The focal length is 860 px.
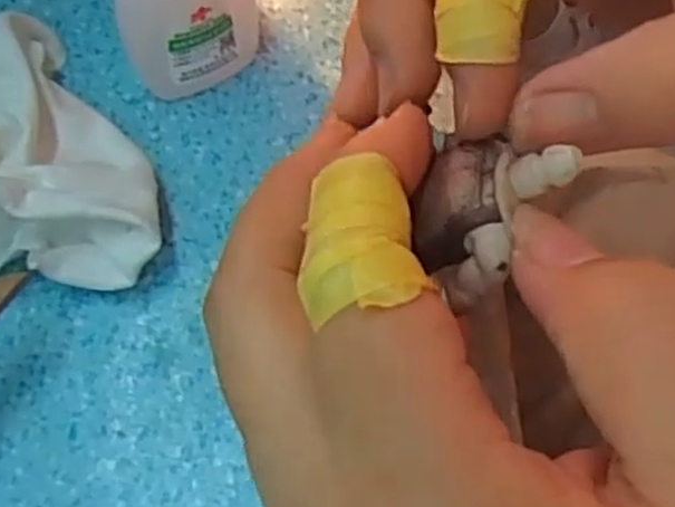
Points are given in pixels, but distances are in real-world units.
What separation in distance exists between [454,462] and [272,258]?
5.0 cm

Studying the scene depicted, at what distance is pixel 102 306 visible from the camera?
0.668 feet

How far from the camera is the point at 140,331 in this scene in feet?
0.662

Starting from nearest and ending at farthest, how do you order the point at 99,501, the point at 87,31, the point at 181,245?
1. the point at 99,501
2. the point at 181,245
3. the point at 87,31

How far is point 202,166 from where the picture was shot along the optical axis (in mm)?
220

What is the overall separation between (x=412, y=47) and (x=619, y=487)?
82mm

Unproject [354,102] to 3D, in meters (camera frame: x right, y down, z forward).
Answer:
(0.003, -0.032, 0.177)

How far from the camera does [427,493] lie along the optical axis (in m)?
0.112

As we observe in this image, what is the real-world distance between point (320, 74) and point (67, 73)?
2.74 inches

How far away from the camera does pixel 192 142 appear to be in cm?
22.3

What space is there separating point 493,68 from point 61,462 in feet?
0.405

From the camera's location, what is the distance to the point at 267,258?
147mm

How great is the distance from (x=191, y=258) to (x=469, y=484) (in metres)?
0.114

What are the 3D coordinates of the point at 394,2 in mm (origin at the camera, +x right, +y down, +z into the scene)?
(11, -47, 159)

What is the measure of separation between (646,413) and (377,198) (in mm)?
49

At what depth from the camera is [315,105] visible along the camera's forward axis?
9.00 inches

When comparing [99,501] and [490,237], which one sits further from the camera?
[99,501]

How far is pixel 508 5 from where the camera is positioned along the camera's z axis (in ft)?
0.479

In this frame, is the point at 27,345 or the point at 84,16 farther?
the point at 84,16

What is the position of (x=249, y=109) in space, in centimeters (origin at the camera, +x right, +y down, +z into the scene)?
(-2.4, -3.9, 22.8)

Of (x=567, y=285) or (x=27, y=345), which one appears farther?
(x=27, y=345)

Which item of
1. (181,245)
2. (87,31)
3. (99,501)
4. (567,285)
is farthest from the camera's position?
(87,31)

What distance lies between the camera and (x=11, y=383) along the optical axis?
19.6 centimetres
